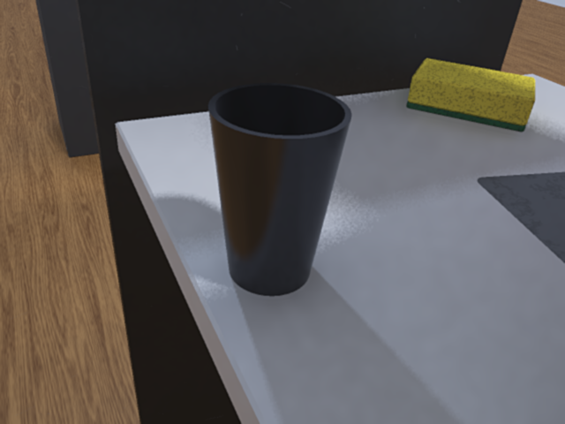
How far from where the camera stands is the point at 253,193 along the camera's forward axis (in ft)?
0.731

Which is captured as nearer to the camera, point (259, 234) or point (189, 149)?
point (259, 234)

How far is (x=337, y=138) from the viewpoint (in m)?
0.216

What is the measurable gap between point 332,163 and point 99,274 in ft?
3.767

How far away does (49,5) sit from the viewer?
1.467 m

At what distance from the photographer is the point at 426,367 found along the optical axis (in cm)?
23.1

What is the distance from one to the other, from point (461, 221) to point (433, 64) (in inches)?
9.78

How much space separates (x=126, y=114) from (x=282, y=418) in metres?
0.372

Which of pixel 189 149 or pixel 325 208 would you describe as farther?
pixel 189 149

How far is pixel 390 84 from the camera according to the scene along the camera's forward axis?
2.027ft

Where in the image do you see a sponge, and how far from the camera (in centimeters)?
[472, 94], 47.3 centimeters

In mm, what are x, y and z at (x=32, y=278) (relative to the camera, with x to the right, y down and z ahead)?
(-613, 163, 1222)

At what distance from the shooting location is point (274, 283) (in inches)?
10.15

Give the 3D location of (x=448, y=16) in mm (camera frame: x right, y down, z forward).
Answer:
(200, -236, 601)

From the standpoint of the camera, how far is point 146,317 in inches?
25.35

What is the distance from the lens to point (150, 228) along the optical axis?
0.574m

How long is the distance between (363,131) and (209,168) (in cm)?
15.4

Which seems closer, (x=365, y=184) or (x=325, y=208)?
(x=325, y=208)
